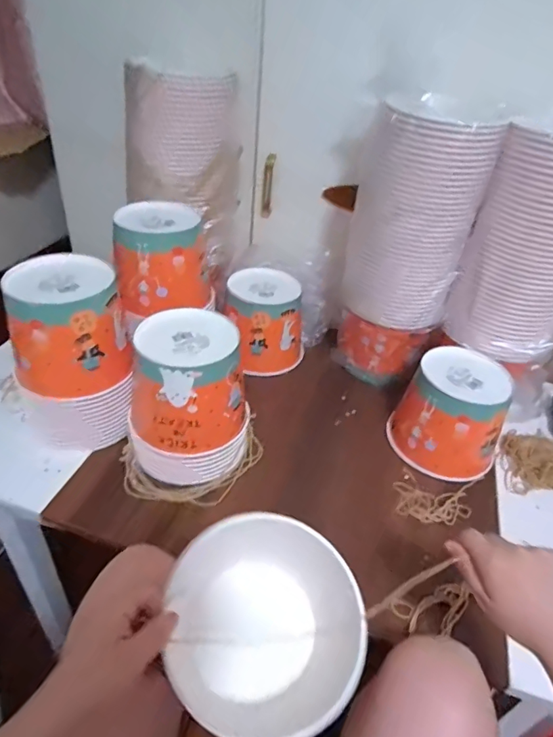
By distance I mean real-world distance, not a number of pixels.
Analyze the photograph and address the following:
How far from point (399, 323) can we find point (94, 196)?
0.912 m

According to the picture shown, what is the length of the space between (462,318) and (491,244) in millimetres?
117

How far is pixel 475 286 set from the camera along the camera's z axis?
2.307 feet

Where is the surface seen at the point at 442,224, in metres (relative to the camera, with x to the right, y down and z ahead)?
(0.242, -0.209, 0.692)

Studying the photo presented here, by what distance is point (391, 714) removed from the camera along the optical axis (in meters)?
0.422

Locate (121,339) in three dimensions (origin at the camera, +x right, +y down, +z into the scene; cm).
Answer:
(-20.9, -3.9, 64.1)

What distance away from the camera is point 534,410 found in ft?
2.585

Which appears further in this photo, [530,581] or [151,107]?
[151,107]

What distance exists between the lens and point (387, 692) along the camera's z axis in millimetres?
433

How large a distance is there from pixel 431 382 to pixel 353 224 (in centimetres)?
27.6

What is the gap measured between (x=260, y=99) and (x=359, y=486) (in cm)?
68.1

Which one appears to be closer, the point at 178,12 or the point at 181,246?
the point at 181,246

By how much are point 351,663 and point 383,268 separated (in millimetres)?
545

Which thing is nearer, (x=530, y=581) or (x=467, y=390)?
(x=530, y=581)

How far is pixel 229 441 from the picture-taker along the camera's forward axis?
0.648 meters

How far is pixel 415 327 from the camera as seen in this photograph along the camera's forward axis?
0.774m

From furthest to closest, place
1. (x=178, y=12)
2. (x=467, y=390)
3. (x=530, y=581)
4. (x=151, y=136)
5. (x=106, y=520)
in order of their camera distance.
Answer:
(x=178, y=12), (x=151, y=136), (x=467, y=390), (x=106, y=520), (x=530, y=581)

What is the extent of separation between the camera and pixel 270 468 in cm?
68.9

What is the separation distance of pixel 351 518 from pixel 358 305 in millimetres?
343

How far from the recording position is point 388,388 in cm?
84.3

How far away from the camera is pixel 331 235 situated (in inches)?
34.46

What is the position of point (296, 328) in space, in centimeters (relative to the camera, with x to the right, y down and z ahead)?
(3.5, -7.1, 83.6)

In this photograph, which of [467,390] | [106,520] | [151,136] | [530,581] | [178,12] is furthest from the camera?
[178,12]
